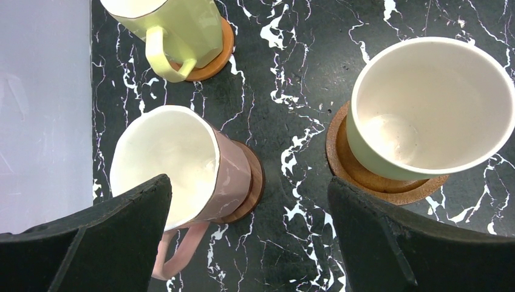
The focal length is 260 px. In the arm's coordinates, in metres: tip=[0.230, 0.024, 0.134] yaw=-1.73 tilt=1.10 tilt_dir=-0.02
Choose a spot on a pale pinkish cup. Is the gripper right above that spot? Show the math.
Pale pinkish cup: at (170, 144)
Where the gripper would land: (280, 190)
Offset right in the image ~ -0.072 m
Offset up in the image ~ 0.031 m
Image right, in the arm's axes = (cos(yaw), sin(yaw)) = (cos(-1.73), sin(-1.73)) = (-0.159, -0.987)
Image up, in the arm's axes = (-sin(yaw), cos(yaw)) = (0.987, -0.159)
Move = offset right * image right + offset up * image up = -0.072 * (-0.159, -0.987) + 0.031 * (0.987, -0.159) = (0.042, 0.066) m
Goal = tip + move = (0.230, 0.024) + (0.042, 0.066) = (0.272, 0.090) m
Distance to move = sqrt(0.042**2 + 0.066**2) = 0.078 m
Lined up (within 0.02 m)? 0.078 >= 0.02, so no
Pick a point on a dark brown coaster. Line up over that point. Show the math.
Dark brown coaster: at (399, 191)
Where the gripper would land: (280, 190)
Offset right in the image ~ 0.108 m
Offset up in the image ~ -0.003 m
Image right, in the arm's axes = (cos(yaw), sin(yaw)) = (cos(-1.73), sin(-1.73)) = (-0.159, -0.987)
Image up, in the arm's axes = (-sin(yaw), cos(yaw)) = (0.987, -0.159)
Move = offset right * image right + offset up * image up = 0.108 * (-0.159, -0.987) + (-0.003) * (0.987, -0.159) = (-0.020, -0.106) m
Goal = tip + move = (0.230, 0.024) + (-0.020, -0.106) = (0.210, -0.082) m
Distance to move = sqrt((-0.020)**2 + (-0.106)**2) = 0.108 m
Already lined up (within 0.02 m)? 0.108 >= 0.02, so no
